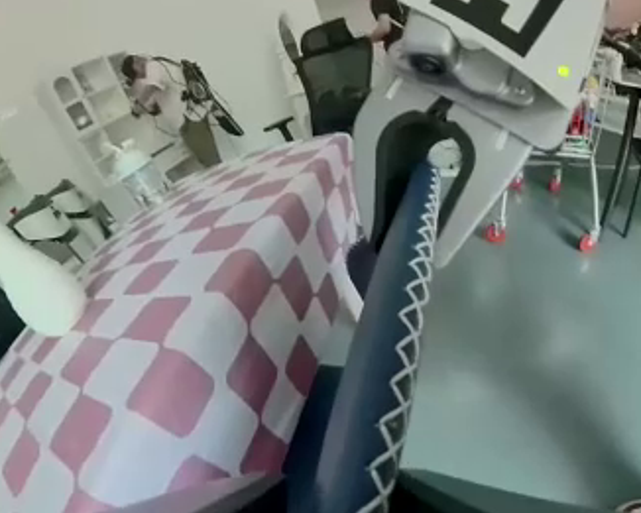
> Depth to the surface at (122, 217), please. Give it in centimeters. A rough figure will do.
Roughly 279 cm.
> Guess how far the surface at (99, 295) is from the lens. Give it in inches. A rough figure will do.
Roughly 16 in.
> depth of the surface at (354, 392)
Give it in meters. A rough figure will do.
Roughly 0.09 m.
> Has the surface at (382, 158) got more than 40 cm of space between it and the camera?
Nope.
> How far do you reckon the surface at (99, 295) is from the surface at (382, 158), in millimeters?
Roughly 465 mm.
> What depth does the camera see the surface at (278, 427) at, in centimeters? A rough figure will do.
Roughly 34 cm.
